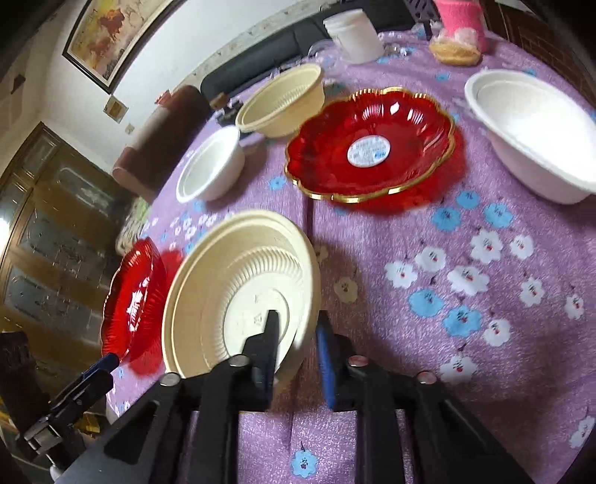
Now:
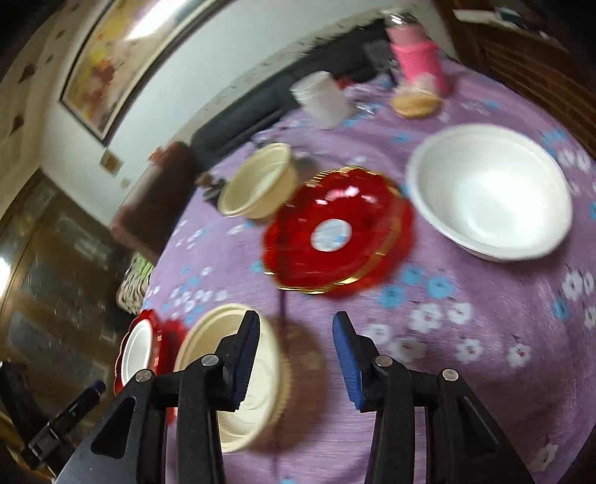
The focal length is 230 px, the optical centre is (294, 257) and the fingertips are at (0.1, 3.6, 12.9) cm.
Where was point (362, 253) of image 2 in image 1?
[408, 169]
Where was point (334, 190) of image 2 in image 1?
[373, 107]
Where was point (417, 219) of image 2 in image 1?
[469, 146]
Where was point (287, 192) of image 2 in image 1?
[315, 111]
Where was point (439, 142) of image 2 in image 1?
[492, 76]
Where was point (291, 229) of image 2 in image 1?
[321, 141]
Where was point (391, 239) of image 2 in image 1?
[445, 157]
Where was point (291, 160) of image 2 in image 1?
[320, 81]
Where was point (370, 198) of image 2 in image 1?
[415, 118]
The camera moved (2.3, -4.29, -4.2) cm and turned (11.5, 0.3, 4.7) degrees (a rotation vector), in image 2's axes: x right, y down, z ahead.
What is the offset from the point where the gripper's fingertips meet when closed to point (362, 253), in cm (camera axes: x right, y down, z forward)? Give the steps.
Same point in image 1: (408, 169)
Lens distortion: too large to triangulate
Depth ≈ 21.5 cm
Right of the camera ≈ 6.6 cm
Down from the camera ≈ -0.4 cm
Offset = (right, down, depth) - fingertips = (6.6, -0.4, 21.5) - (0.1, 3.6, 12.9) = (6.5, -4.0, 8.6) cm
Is that point where the fingertips would close? no
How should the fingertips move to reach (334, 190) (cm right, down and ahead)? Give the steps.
Same point in image 1: (373, 107)
Lens distortion: too large to triangulate
Depth ≈ 27.0 cm
Right of the camera ≈ 4.9 cm
Down from the camera ≈ -8.2 cm
Offset = (right, down, depth) - fingertips = (4.9, -8.2, 27.0) - (0.1, 3.6, 12.9) = (4.8, -11.8, 14.1) cm
Is that point where the fingertips would close? no
